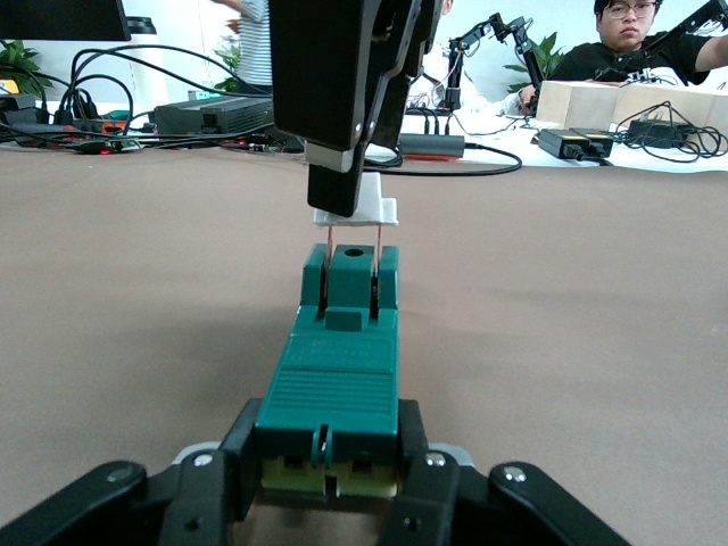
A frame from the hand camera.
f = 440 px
Input: Tell me the distance from the viewpoint to the dark-green load switch located at 337,381. Measure in m. Digits only.
Output: 0.147
Input: I need the actual distance from the dark-green load switch located at 337,381 to point 626,512, not the on-screen one. Measure in m. Digits only.
Output: 0.101
Input: Can you measure point 520,424 to point 428,213? Measure in m. Digits only.
Output: 0.258
Input: Distance between point 614,294 and point 596,162 please
Measure in m. Digits only.
Output: 0.449
